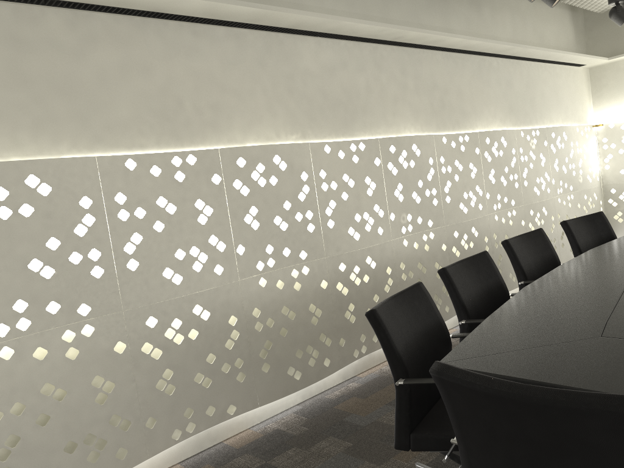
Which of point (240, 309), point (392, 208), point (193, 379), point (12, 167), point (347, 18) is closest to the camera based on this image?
point (12, 167)

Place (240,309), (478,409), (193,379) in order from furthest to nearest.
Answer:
1. (240,309)
2. (193,379)
3. (478,409)

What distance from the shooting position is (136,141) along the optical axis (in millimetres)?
2400

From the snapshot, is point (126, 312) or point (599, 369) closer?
point (599, 369)

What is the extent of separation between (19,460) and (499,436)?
1775 mm

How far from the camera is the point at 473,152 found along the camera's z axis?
13.6 ft

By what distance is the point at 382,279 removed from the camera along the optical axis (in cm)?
337

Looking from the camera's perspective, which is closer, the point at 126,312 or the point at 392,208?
the point at 126,312

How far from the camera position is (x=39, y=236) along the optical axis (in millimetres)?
2062

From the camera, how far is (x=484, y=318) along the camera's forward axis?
7.55 feet

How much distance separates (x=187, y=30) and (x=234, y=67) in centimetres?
29

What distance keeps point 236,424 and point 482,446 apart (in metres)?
1.83

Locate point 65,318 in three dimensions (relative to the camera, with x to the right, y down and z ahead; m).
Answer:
(-0.97, 0.33, 2.13)

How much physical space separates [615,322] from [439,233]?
7.60 ft

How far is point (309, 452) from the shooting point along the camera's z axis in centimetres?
240

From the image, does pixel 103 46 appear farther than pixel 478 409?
Yes

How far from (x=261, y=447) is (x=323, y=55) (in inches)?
85.8

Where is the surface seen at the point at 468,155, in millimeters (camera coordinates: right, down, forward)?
(1193, -595, 4109)

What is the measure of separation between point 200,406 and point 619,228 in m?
5.09

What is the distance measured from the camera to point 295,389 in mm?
2851

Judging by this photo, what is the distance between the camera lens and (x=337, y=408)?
111 inches

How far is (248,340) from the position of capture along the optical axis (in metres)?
2.69

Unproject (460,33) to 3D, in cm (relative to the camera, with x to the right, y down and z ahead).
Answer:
(116, -156, 419)
